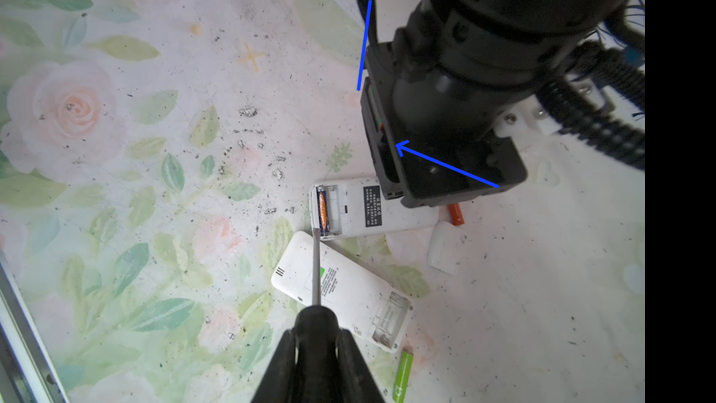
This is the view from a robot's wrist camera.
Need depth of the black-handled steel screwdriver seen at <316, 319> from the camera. Estimated at 3.5 in.
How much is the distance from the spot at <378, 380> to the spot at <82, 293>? It's about 11.2 in.
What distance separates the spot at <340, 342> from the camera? Roughly 3.1 in.
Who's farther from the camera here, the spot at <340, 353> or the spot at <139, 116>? Looks like the spot at <139, 116>.
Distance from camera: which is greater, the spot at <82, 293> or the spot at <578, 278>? The spot at <578, 278> sits farther back.
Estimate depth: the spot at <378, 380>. It's roughly 8.8 in from the lens.
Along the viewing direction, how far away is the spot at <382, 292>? Its depth is about 8.5 in.
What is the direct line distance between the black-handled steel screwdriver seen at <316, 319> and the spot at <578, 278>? They're about 14.1 in apart.
